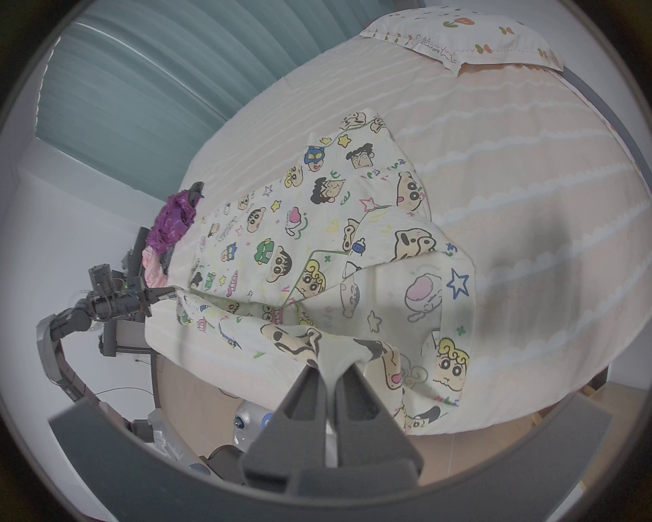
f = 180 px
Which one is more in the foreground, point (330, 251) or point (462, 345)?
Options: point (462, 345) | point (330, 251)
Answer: point (462, 345)
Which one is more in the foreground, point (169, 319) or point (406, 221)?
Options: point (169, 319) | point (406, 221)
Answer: point (406, 221)
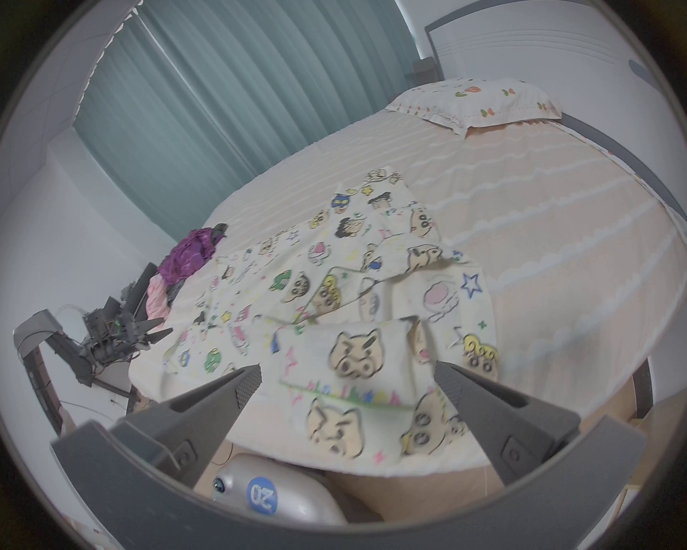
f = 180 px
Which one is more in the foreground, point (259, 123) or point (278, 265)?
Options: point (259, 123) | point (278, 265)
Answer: point (278, 265)
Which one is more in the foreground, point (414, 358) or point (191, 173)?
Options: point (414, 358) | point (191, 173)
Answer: point (414, 358)
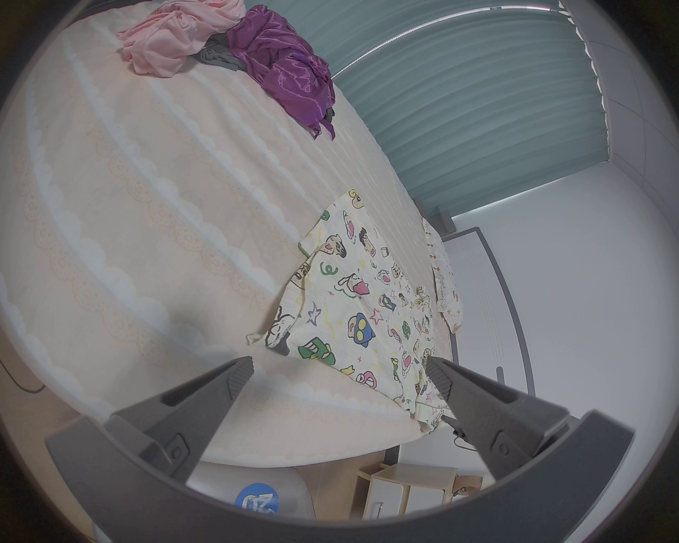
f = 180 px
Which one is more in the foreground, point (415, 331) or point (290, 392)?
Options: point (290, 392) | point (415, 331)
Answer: point (290, 392)
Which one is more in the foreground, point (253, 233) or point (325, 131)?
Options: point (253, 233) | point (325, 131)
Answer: point (253, 233)
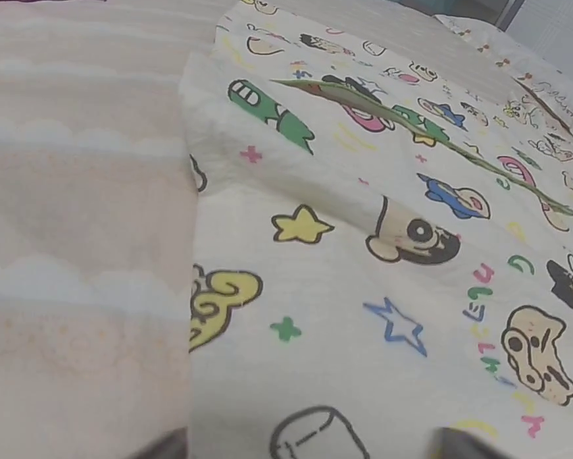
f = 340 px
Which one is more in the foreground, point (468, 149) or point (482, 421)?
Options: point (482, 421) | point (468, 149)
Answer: point (482, 421)
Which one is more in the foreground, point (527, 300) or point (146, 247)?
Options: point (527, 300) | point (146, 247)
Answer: point (146, 247)
